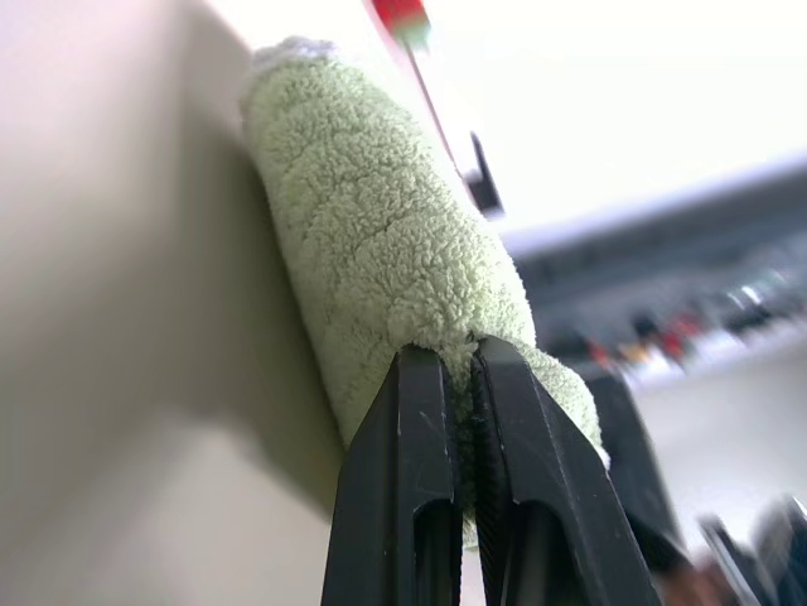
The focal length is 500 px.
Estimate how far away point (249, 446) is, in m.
0.091
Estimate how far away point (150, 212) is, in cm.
9.0
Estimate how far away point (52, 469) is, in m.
0.062
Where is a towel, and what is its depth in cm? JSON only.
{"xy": [396, 264], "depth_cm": 9.7}
